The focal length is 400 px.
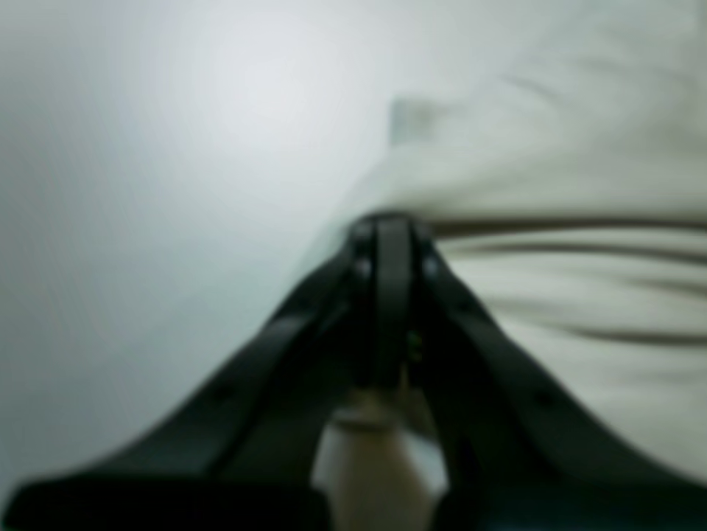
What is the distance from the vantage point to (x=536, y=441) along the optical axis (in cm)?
5.5

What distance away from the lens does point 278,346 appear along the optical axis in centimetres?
7.4

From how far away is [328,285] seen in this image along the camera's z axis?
93mm

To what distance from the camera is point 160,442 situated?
56 mm

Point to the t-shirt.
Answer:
(639, 221)

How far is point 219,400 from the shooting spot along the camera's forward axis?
0.063 meters
